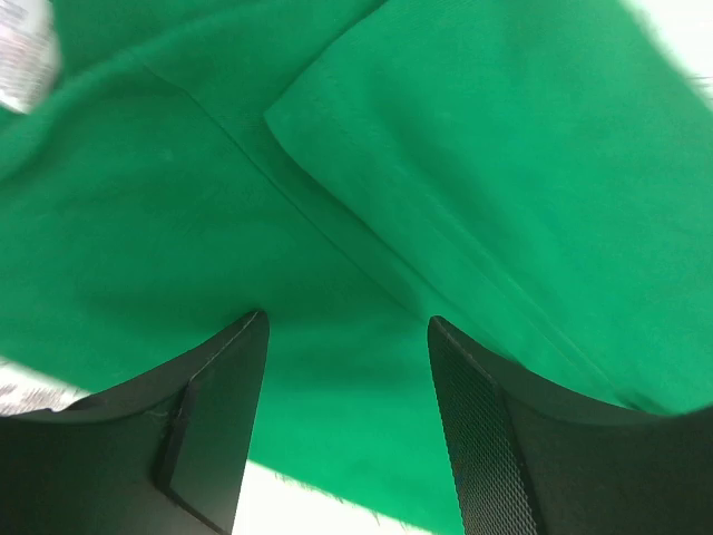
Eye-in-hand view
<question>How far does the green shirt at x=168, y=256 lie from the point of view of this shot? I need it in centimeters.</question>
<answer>14.5 cm</answer>
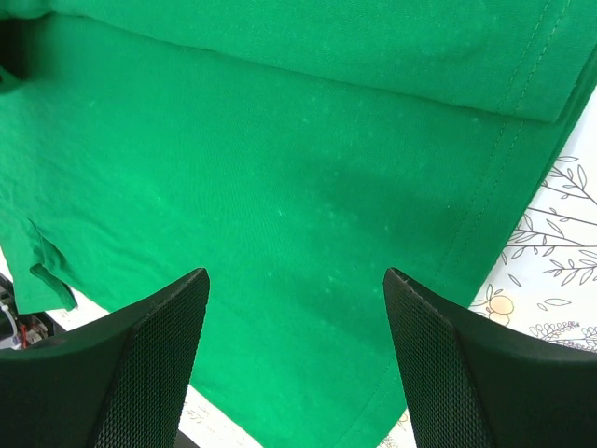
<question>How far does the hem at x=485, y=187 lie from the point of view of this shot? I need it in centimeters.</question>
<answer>15.9 cm</answer>
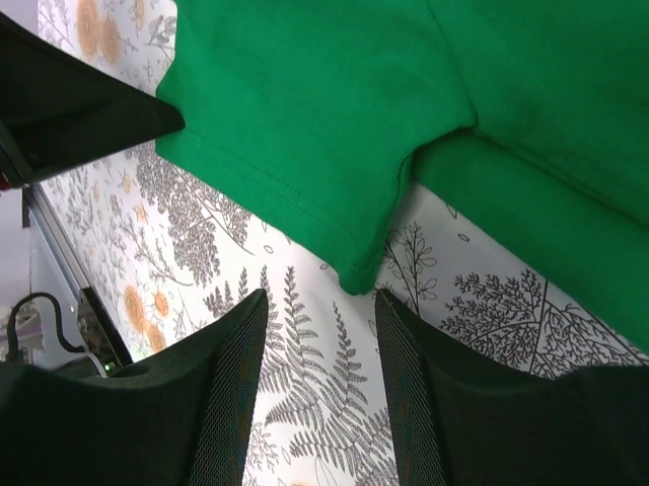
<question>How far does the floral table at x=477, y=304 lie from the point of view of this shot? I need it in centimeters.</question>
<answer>12.6 cm</answer>
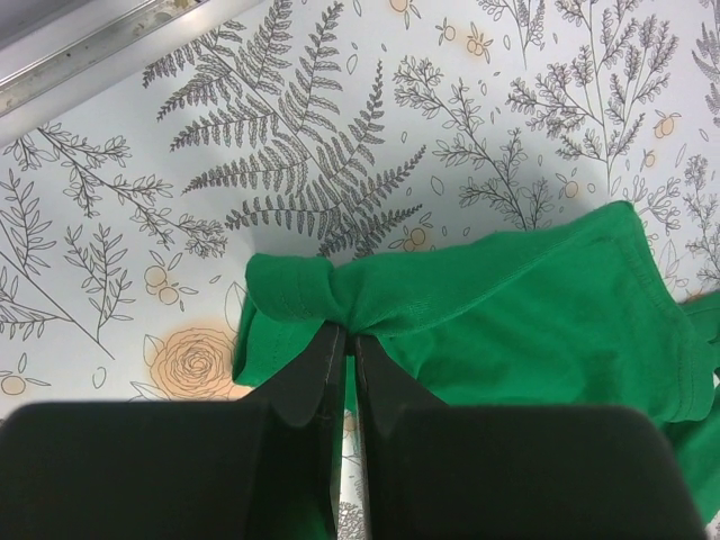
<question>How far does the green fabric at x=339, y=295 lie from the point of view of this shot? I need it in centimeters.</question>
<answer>15.7 cm</answer>
